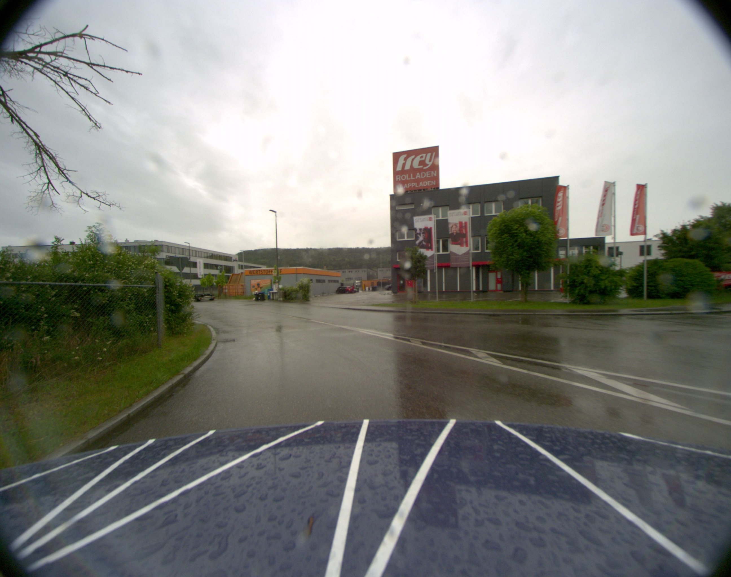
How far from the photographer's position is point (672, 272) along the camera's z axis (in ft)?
53.2

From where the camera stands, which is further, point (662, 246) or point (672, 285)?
point (662, 246)

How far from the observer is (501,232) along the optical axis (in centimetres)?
1553

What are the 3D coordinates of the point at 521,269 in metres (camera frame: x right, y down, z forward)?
(9.23, -1.30, 15.28)

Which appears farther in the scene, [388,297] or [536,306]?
[388,297]

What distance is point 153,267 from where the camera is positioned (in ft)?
32.2

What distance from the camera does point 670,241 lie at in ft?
58.6

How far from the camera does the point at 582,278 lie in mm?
14181

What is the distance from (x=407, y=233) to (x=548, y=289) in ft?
53.4

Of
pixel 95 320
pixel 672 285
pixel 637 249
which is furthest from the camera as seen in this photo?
pixel 637 249

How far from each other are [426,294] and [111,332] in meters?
26.8

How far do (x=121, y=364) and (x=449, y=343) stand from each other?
7.85 meters

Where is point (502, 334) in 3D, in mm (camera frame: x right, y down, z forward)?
(4395, 1389, 8329)

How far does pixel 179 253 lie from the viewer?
238 ft

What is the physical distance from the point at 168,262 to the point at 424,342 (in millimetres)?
11970

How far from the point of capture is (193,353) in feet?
21.9

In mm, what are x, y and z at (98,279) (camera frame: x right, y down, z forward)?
(-6271, -290, 5998)

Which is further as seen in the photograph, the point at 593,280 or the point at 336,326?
the point at 593,280

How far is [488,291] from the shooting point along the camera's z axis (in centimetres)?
2906

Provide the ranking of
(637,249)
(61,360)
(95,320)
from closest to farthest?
1. (61,360)
2. (95,320)
3. (637,249)

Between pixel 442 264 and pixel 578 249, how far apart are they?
31.7m

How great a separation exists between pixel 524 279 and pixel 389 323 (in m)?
9.77

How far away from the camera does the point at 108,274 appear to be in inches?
256
